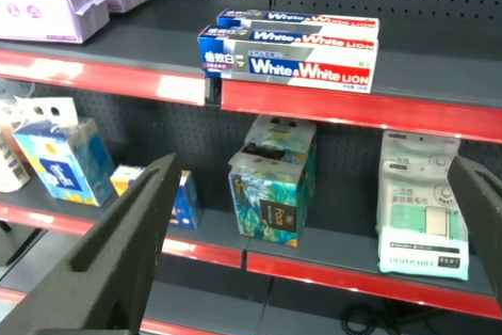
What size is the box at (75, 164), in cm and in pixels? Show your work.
True size ≈ 20.4 cm
Opposite edges: (48, 120), (101, 204)
Size in pixels = sqrt((101 - 48)^2 + (204 - 120)^2) = 99 px
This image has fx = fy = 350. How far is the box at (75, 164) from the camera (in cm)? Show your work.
Distance from the camera = focal length * true size / size in pixels = 350 * 20.4 / 99 = 72.1 cm
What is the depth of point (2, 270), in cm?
128.1
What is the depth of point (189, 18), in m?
0.618
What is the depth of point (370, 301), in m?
1.022
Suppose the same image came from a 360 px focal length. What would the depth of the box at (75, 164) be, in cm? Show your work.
Distance from the camera = focal length * true size / size in pixels = 360 * 20.4 / 99 = 74.2 cm
